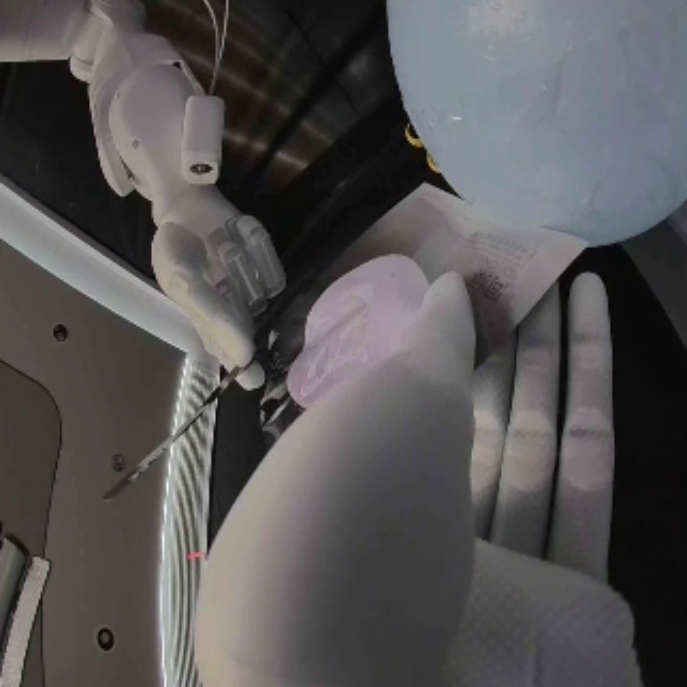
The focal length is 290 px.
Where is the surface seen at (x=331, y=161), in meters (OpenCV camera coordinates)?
(-0.064, -0.645, 1.204)

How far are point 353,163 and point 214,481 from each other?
1.396 meters

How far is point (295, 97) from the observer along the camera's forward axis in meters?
1.026

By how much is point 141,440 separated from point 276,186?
3.684ft

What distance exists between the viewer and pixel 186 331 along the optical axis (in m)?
1.578

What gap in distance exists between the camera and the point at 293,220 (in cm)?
134.9

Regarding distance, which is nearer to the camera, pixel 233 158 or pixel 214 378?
pixel 233 158

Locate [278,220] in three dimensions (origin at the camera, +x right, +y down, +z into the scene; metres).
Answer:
(-0.316, -0.471, 1.346)

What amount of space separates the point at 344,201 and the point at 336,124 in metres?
0.269

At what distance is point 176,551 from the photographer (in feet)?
3.609

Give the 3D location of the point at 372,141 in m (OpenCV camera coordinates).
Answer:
(0.107, -0.702, 1.154)

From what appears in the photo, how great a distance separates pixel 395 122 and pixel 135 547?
5.996 feet

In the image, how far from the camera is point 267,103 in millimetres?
1023

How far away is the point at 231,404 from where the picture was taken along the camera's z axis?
1.455 m

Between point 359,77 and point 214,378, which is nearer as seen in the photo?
point 359,77

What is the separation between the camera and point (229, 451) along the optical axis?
1336mm

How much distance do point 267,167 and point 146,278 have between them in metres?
0.884

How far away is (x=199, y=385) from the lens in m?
1.535

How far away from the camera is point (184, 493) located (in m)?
1.248

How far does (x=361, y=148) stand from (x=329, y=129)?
15.3 cm

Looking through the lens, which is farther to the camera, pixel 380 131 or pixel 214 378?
pixel 214 378
